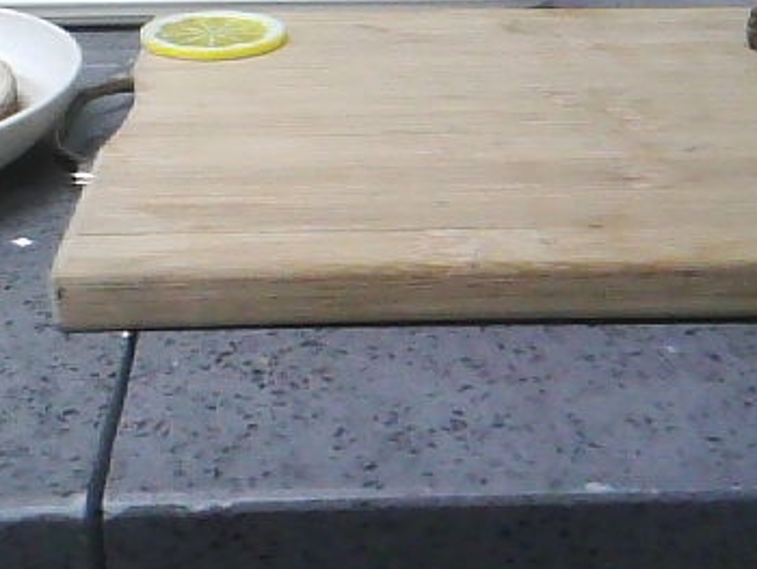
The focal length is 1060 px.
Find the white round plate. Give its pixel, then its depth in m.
(44, 65), 0.394 m
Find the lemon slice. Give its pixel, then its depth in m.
(260, 35), 0.412 m
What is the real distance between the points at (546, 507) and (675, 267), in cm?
7.7
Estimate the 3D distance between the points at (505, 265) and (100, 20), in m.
0.30
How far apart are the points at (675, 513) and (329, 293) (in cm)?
9.2
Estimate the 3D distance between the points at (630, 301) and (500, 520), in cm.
7.5
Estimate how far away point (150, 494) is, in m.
0.21
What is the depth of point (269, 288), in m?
0.26
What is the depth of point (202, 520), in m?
0.21
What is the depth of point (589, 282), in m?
0.26
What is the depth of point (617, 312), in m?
0.26
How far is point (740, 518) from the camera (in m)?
0.21
